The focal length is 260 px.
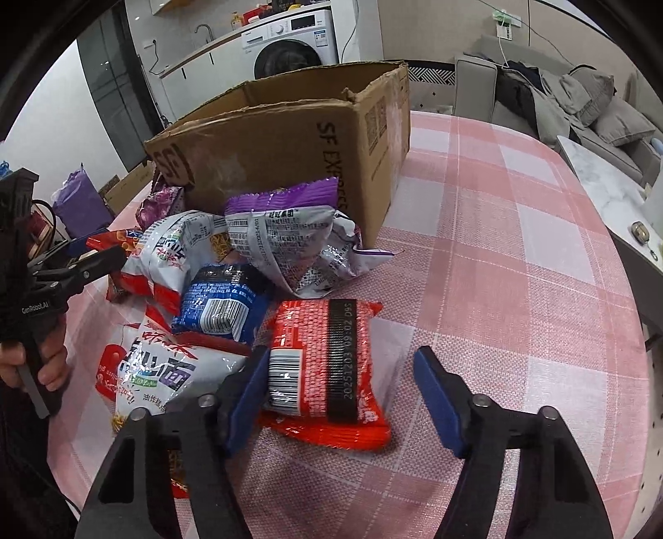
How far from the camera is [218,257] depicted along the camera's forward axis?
194 millimetres

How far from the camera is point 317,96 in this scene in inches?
9.36

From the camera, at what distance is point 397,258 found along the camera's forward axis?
0.605 feet

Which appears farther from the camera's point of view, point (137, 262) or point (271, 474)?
point (137, 262)

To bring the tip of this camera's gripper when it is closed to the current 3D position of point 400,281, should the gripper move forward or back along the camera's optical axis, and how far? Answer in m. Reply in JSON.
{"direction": "forward", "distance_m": 0.044}

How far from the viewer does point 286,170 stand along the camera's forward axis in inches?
5.61

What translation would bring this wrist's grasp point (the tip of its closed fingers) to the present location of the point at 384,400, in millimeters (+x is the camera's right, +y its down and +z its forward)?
(22, 26, 0)

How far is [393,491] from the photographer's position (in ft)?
0.323

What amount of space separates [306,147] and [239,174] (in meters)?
0.066

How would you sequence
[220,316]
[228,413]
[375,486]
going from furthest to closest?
[220,316] > [375,486] > [228,413]

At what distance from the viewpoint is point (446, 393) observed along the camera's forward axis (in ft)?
0.264

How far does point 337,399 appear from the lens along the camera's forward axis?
108 mm

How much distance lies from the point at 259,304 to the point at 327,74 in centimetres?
25.7

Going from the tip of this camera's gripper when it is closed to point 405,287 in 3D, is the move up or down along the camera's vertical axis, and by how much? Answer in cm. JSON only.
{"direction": "up", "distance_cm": 3.7}

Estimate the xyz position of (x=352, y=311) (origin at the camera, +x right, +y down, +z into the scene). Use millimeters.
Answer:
(5, 12, 130)

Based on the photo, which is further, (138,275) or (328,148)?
(138,275)

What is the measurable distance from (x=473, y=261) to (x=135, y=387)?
234mm

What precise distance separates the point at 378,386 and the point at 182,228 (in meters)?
0.173

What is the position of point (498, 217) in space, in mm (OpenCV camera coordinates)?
(146, -65, 200)

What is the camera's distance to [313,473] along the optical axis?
109mm

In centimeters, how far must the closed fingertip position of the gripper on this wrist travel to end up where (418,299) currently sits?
6.5

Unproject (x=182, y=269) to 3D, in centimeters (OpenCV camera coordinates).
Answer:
(-11.5, -1.3, 15.6)

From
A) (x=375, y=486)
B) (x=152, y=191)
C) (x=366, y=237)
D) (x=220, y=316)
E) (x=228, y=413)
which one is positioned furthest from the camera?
(x=152, y=191)

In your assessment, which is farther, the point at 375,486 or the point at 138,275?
the point at 138,275

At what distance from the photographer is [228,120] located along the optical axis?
0.121 m

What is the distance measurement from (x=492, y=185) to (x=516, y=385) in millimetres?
213

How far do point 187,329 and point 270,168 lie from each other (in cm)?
11.6
